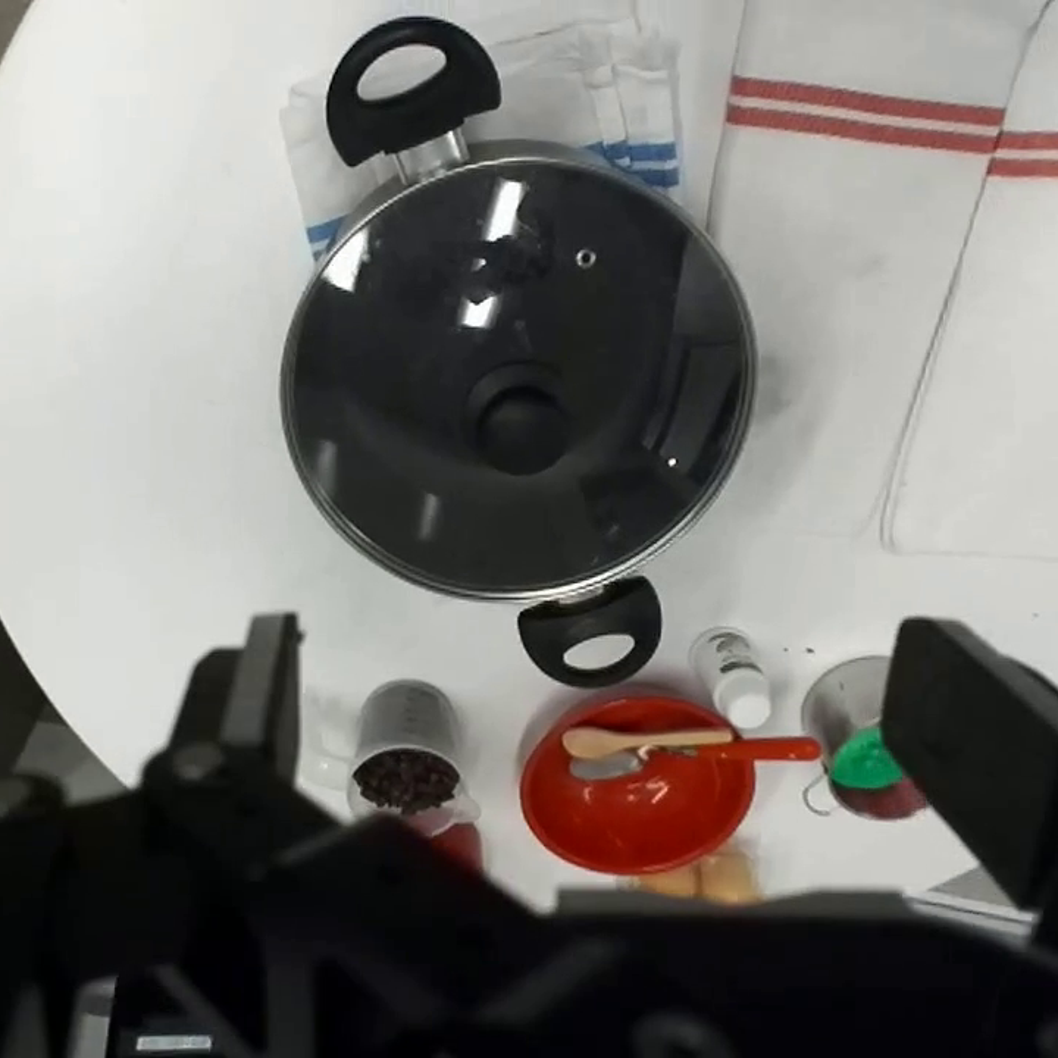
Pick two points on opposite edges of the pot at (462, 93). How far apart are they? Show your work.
True size ≈ 24.6 cm
Edge pixels: (367, 554), (620, 170)
Size in pixels = √((620 - 367)² + (554 - 170)²) = 460 px
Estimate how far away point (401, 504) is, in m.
0.610
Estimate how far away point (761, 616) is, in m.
0.757
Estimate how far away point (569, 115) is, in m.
0.600
